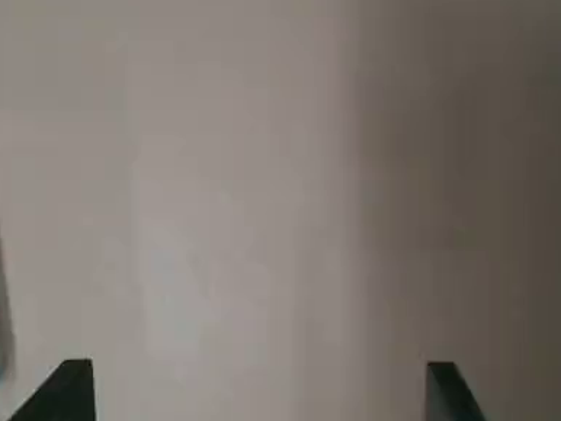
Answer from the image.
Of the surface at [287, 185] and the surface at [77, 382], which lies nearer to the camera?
The surface at [77, 382].
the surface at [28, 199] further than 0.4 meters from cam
Yes.
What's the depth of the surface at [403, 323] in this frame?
Approx. 0.612 meters.
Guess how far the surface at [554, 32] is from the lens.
Approx. 0.570 meters.
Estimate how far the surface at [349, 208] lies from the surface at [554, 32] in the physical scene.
Approx. 0.281 meters.
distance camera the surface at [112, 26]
Approx. 0.582 meters.
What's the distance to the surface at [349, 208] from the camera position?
Approx. 0.599 meters.
